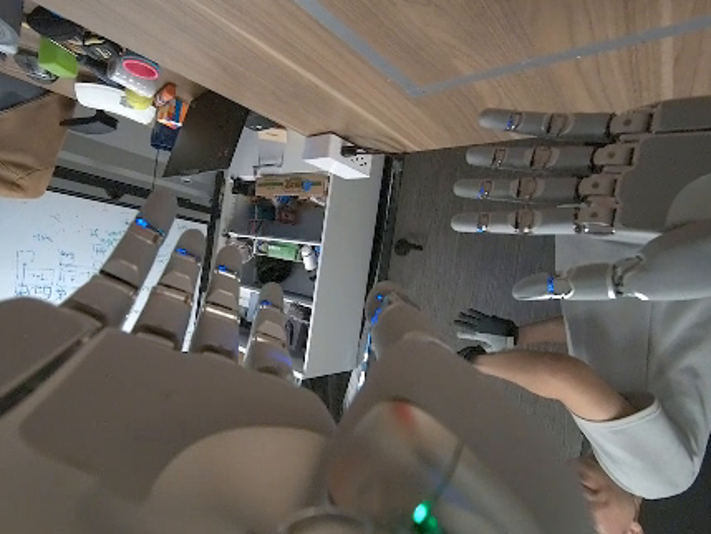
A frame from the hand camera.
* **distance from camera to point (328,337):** 192 cm
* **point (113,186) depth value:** 168 cm
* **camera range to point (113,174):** 183 cm
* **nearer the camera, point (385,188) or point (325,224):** Point (325,224)
